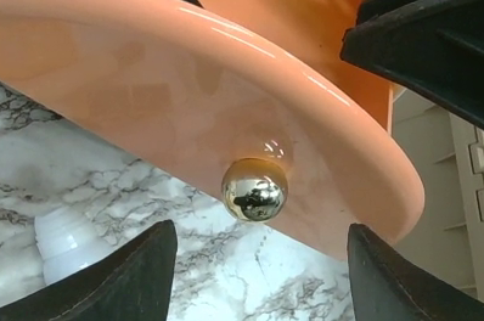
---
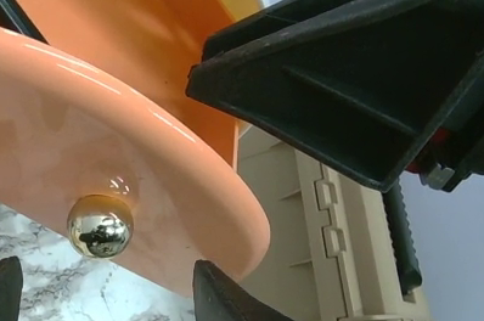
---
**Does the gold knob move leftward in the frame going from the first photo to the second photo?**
Yes.

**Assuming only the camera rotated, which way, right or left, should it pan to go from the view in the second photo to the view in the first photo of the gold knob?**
Left.

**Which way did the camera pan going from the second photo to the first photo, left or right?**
Left.

